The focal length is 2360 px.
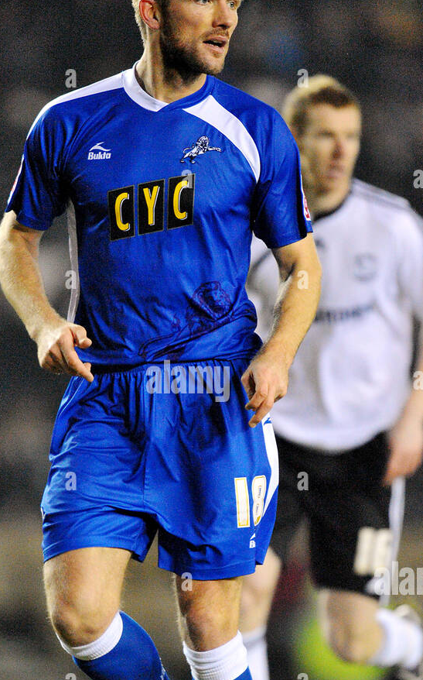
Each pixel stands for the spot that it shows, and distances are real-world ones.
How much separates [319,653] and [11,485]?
8.11 feet

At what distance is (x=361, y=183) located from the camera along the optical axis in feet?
30.0

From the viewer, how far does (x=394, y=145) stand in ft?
48.0

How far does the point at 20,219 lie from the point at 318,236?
3.13 m

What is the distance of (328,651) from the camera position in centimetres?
1384

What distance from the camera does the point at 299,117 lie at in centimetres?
865

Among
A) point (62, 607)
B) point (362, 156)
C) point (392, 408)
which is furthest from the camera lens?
point (362, 156)

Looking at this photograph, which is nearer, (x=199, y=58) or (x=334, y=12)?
(x=199, y=58)

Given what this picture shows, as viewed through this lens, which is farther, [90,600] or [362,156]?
[362,156]

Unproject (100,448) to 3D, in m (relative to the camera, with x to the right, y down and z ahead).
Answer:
(-0.25, 0.25, 5.40)

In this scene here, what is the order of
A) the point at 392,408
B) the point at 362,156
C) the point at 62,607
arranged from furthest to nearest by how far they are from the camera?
the point at 362,156, the point at 392,408, the point at 62,607

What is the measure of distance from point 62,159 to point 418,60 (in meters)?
9.48

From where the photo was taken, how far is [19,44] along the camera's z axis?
15.0 metres

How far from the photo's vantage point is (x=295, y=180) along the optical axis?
5.74 m

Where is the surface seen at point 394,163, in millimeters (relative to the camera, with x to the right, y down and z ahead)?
(1124, -1088, 14602)

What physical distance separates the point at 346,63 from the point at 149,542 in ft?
31.6

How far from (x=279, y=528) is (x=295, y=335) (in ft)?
9.65

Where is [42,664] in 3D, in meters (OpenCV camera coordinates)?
(-1.03, 1.97, 14.31)

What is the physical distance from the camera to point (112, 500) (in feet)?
17.4

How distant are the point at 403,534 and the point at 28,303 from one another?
876 cm

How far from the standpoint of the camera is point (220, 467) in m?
5.46

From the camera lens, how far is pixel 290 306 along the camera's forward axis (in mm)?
5578

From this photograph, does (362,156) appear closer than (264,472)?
No
